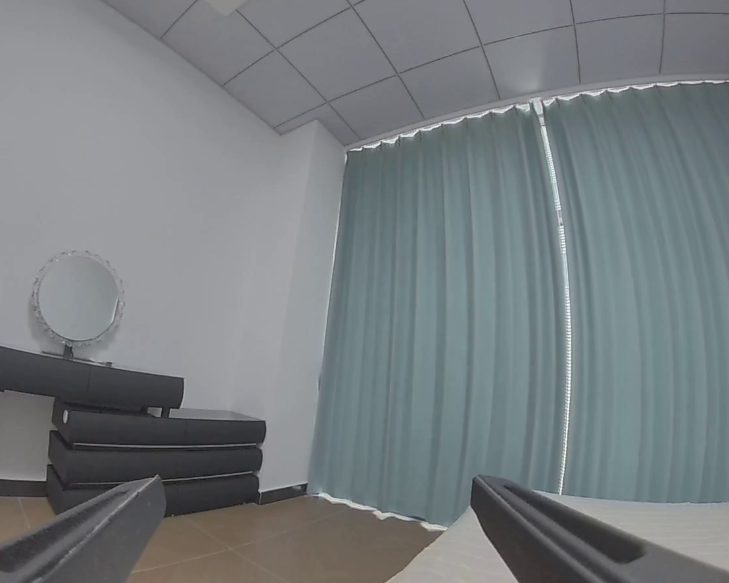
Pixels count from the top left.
camera distance: point column 210, row 202 less than point column 320, row 530?
no
What's the straight distance from point column 478, row 564 over to point column 434, row 261? No need to be exact. Write numbers in words.
one hundred ninety centimetres
Camera-to-point column 263, row 123 range? No need to be exact. Write numbers in words.
two hundred seventy-one centimetres
Taking point column 478, row 564 as the closer one, how much farther is point column 434, row 261? No need to be exact. Write numbers in words.
one hundred seventy centimetres
How far is it from point column 473, row 223 over to point column 210, row 202? No need to be exact. Write numbers in words.
one hundred eighty-one centimetres
What is the Euclidean distance between point column 308, row 97 and point column 320, row 530? No need to be exact. Write numbers in words.
two hundred ninety-nine centimetres
Estimate how far from the lens point column 308, row 97 is. No need to be exact. Write numbers in words.
two hundred forty-seven centimetres
